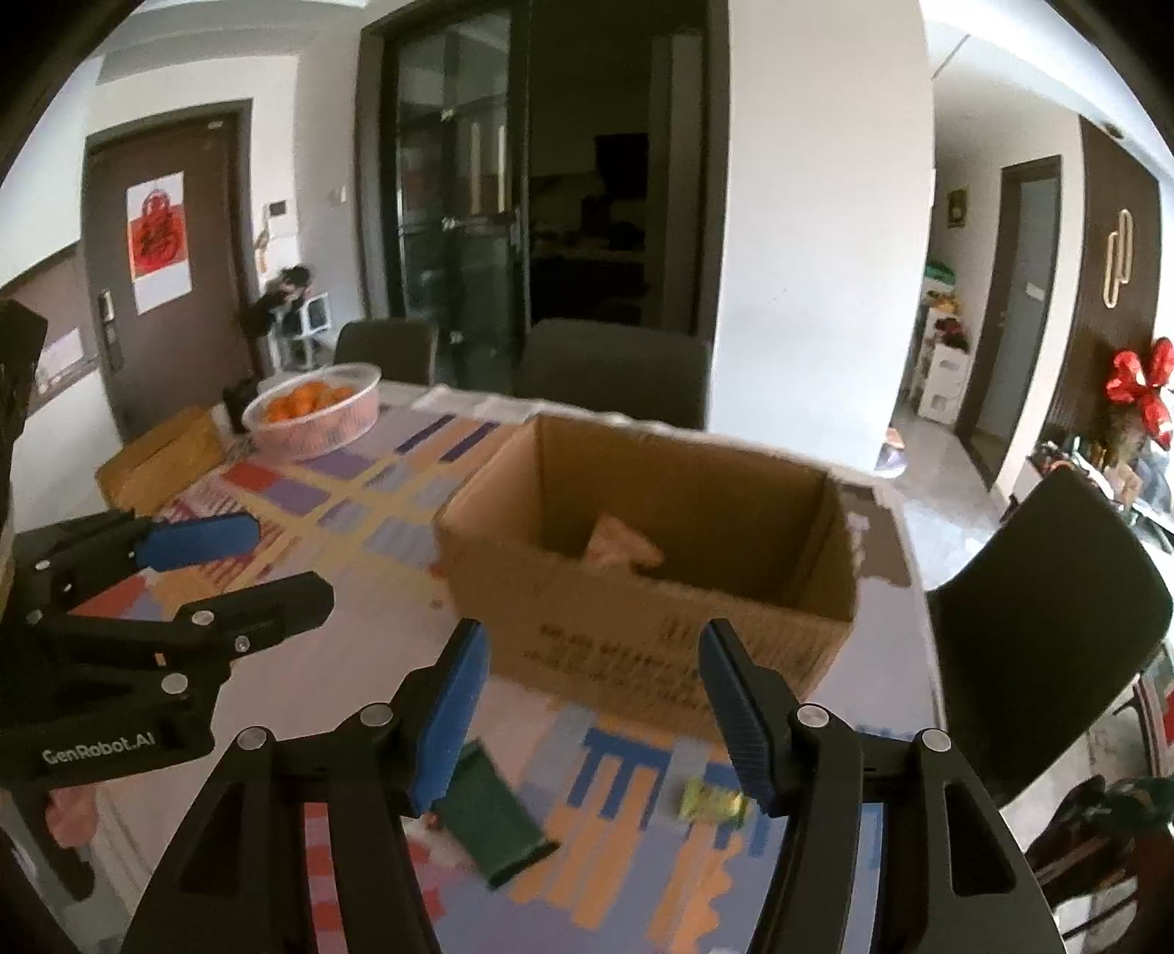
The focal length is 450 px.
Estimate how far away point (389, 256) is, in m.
1.645
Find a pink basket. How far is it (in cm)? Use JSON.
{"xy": [312, 435], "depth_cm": 57.3}
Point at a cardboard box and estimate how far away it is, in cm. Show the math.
Position in the image: (752, 534)
Endpoints: (616, 714), (670, 436)
Apparent span = √((670 − 616)² + (714 − 436)²) = 283 px
Physical span ≈ 19.8 cm
Depth = focal length × physical span / apparent span = 450 × 19.8 / 283 = 31.5 cm
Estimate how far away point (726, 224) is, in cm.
106.0
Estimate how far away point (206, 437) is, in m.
0.554
